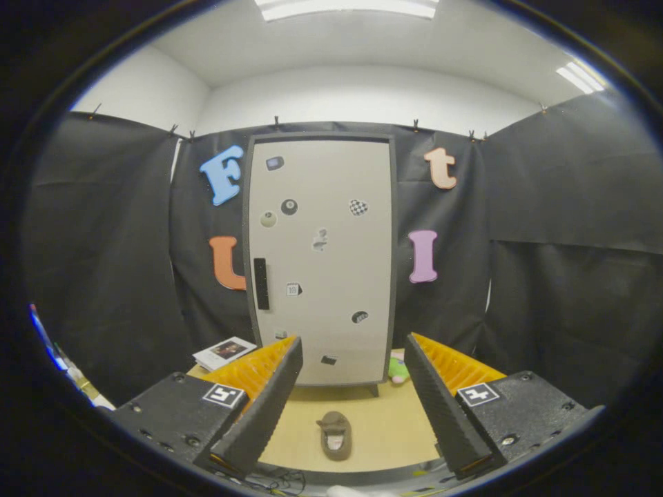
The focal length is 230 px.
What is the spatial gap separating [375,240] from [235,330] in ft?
3.126

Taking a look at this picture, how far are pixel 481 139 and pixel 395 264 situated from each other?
4.228 feet

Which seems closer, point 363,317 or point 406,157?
point 363,317

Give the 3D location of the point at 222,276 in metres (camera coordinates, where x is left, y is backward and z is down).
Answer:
(0.559, -1.059, 0.157)

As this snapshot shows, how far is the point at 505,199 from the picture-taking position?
95.0 cm

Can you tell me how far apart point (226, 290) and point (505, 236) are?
5.021 ft

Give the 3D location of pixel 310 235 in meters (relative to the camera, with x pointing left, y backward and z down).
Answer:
(0.052, -0.552, -0.036)

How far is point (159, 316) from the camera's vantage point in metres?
0.890

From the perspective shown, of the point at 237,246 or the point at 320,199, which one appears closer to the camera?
the point at 320,199

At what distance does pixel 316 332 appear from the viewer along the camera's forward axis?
57.9cm

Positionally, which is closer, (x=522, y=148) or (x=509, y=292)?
(x=522, y=148)

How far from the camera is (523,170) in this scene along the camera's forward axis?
2.535ft

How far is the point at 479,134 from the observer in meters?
1.076

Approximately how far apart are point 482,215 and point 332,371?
1226 millimetres

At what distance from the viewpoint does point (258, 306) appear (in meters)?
0.566

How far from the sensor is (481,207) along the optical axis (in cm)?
111.3

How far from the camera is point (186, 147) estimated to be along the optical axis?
3.609 ft

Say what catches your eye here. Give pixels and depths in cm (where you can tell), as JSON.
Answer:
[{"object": "brown shoe", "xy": [335, 435]}, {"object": "cabinet", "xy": [321, 259], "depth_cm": 55.8}, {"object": "booklet", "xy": [225, 353], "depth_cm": 77.5}, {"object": "black handle", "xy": [262, 283], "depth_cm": 55.9}]
